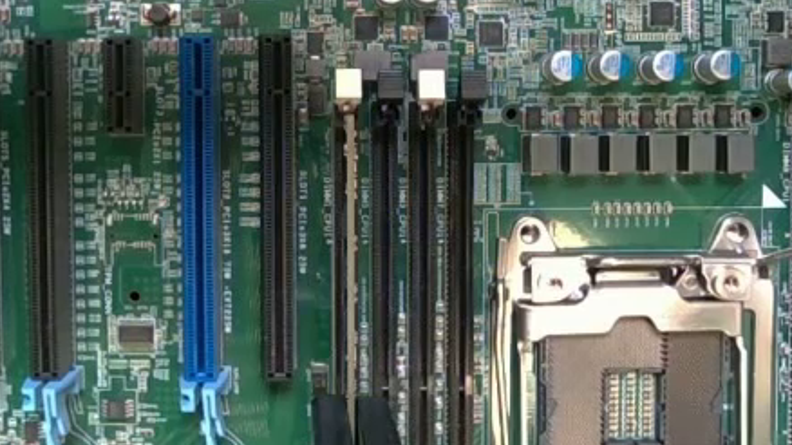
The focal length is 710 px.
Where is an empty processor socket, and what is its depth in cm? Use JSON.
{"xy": [633, 388], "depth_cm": 19.2}
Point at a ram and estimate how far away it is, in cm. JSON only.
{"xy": [346, 250], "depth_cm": 19.4}
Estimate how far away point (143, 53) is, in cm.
19.4
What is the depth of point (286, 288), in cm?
19.3
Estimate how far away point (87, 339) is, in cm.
19.6
